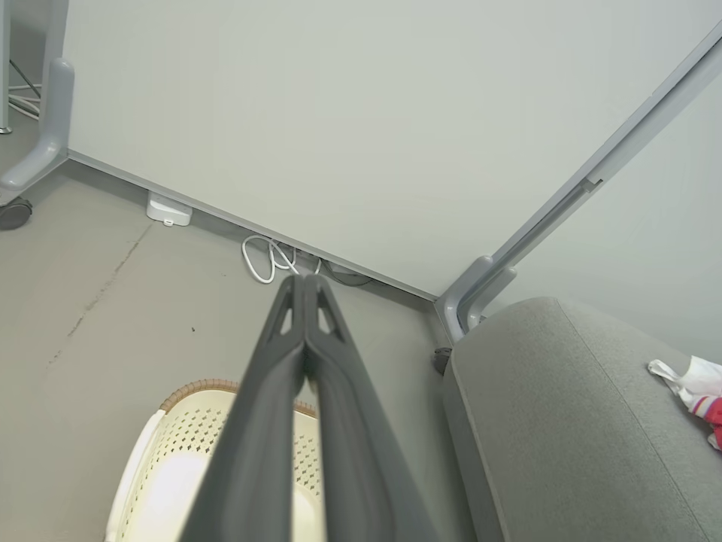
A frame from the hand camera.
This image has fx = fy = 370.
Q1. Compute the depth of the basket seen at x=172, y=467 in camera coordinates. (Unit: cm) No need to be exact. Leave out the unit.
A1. 44

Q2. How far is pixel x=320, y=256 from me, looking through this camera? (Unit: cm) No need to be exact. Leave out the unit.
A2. 87

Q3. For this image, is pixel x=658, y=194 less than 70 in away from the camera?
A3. yes

